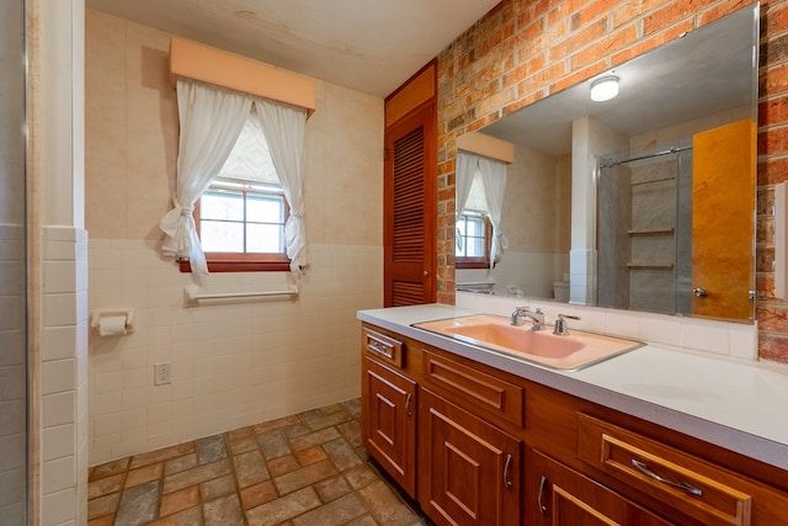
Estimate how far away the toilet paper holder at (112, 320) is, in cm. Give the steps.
Edges: (90, 323), (133, 321)
Real size ≈ 23.8 cm
Size in the image = √((133 − 90)² + (323 − 321)²) = 43 px
Focal length ≈ 320 px
Depth = focal length × real size ÷ size in the image = 320 × 23.8 ÷ 43 = 177.1 cm
